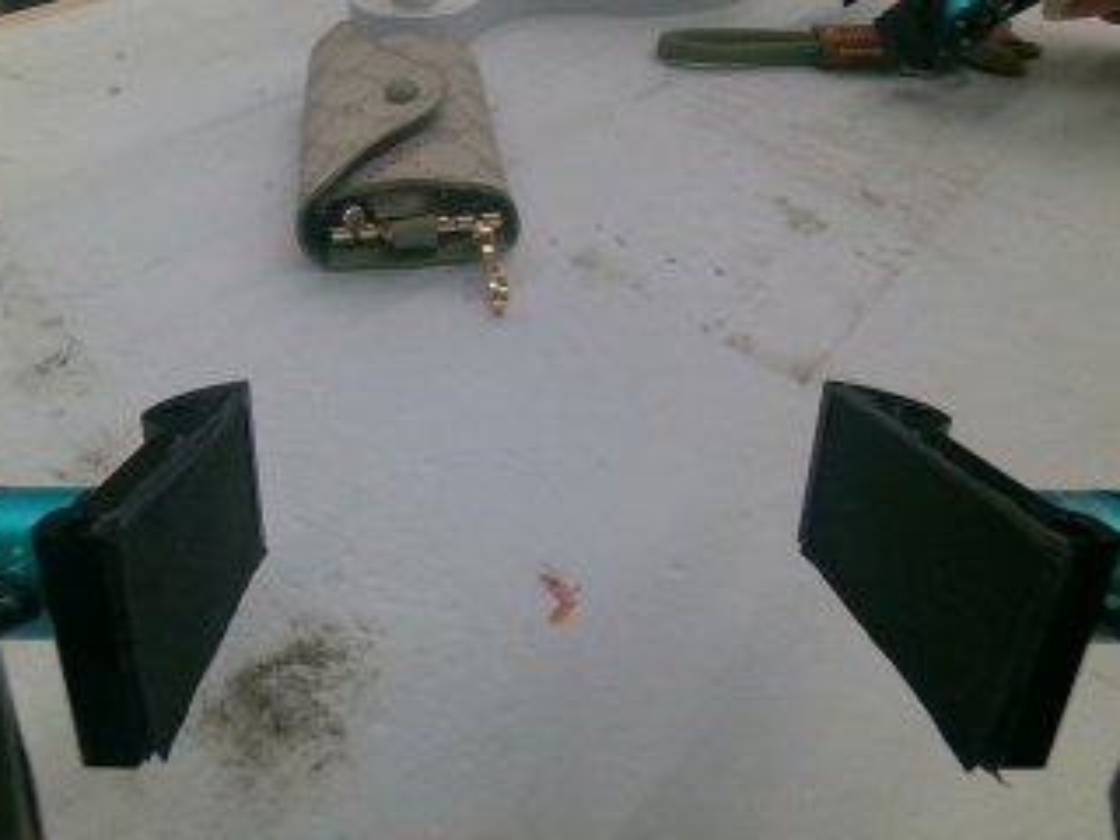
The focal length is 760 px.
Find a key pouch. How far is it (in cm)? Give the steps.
Pixel: (407, 201)
Opposite edges: (302, 143), (505, 181)
Size in pixels = sqrt((505 - 302)**2 + (181 - 143)**2) = 207 px
Actual size ~ 6.1 cm
Distance from the camera = focal length * actual size / size in pixels = 760 * 6.1 / 207 = 22.4 cm
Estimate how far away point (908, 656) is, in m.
0.085
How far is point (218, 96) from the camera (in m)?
0.294
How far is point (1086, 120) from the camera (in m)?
0.296
